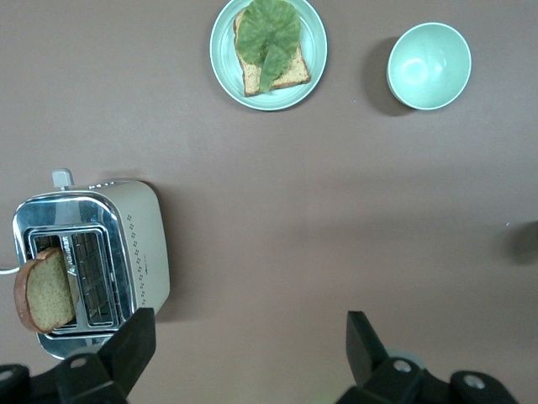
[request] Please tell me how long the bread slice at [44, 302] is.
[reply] 10.1 cm.
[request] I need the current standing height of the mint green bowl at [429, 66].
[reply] 5.0 cm.
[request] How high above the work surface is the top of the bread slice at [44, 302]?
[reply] 23.2 cm.
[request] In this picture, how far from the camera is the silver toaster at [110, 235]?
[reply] 44.4 cm.
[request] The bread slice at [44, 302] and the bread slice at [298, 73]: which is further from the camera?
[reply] The bread slice at [298, 73].
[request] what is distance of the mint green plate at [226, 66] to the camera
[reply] 56.3 cm.
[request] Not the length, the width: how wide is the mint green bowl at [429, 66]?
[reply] 13.4 cm.
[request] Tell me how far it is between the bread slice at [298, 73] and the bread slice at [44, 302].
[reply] 51.1 cm.
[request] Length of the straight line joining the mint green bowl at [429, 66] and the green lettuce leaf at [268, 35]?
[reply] 28.5 cm.
